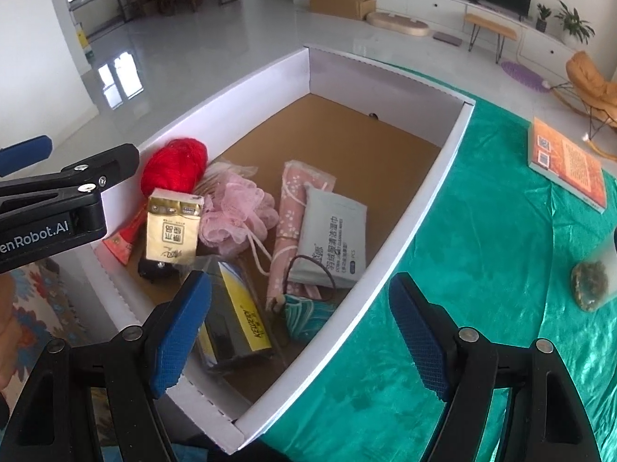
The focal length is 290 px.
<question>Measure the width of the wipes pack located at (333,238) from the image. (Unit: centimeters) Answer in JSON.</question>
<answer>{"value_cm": 7.2}</answer>
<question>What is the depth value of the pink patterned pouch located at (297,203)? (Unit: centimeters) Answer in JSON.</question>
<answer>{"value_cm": 31.5}</answer>
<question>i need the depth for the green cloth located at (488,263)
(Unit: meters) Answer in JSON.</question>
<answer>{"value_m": 0.285}</answer>
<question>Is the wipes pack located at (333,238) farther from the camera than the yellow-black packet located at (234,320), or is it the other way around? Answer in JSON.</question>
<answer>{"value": "wipes pack"}</answer>
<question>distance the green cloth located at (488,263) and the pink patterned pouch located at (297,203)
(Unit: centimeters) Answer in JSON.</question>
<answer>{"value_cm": 24.4}</answer>
